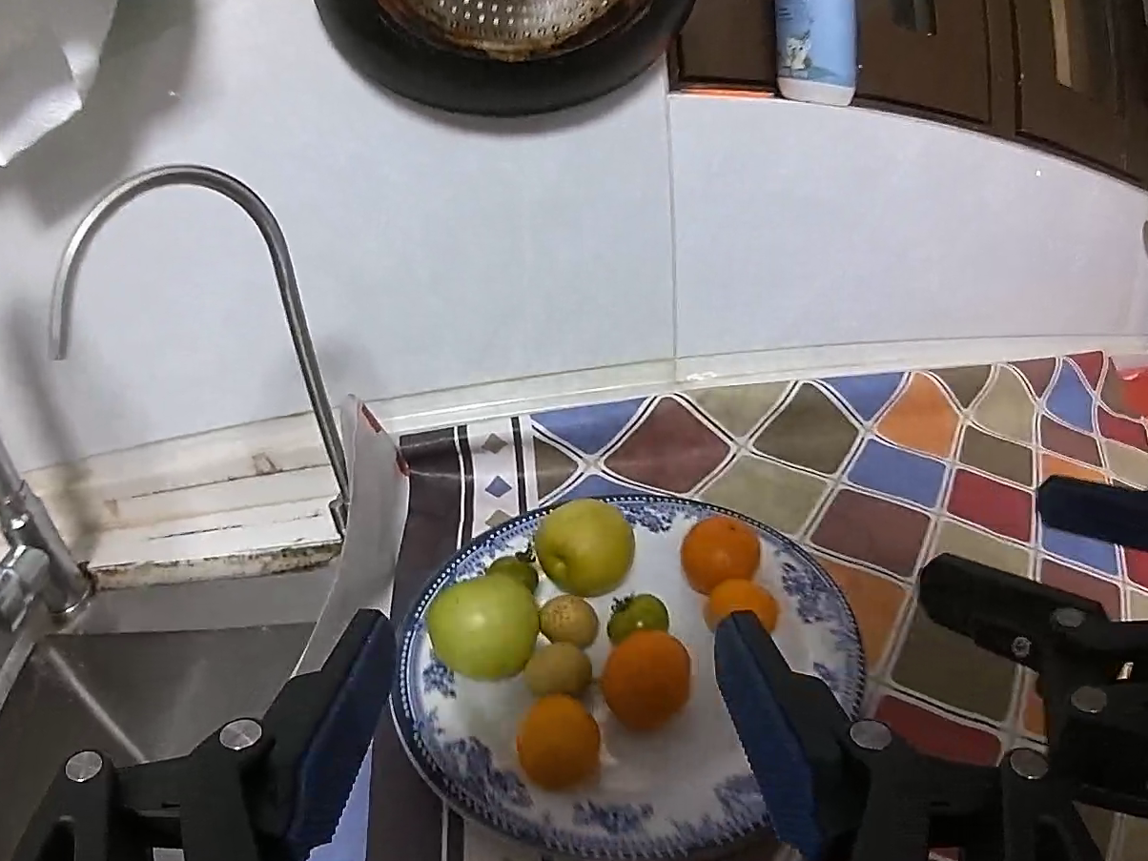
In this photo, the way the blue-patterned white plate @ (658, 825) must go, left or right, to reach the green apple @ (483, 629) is left.
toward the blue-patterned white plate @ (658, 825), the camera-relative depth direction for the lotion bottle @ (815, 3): closer
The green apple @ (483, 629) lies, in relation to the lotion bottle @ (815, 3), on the left side of it in the image.
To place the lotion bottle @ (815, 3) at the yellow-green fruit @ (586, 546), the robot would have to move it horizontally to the left in the image.
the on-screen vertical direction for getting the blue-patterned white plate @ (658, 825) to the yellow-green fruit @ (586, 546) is up
